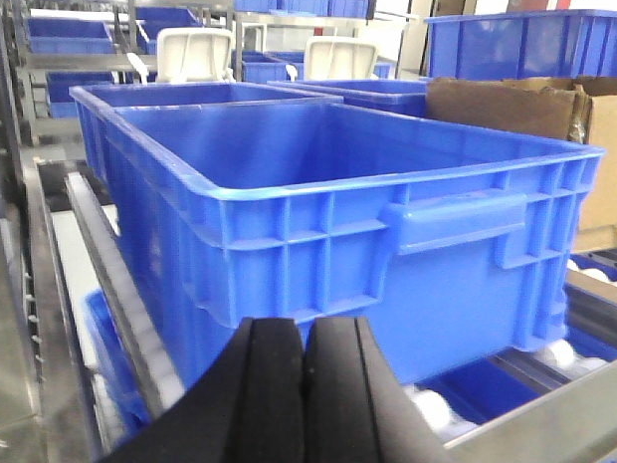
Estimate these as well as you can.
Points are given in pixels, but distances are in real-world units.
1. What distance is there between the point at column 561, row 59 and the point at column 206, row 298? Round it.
It comes to 102 cm.
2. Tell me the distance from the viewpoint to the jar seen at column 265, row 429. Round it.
The camera can't see the jar from here.
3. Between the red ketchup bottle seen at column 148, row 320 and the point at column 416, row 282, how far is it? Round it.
I don't see a red ketchup bottle.
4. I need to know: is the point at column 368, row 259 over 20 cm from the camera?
Yes.
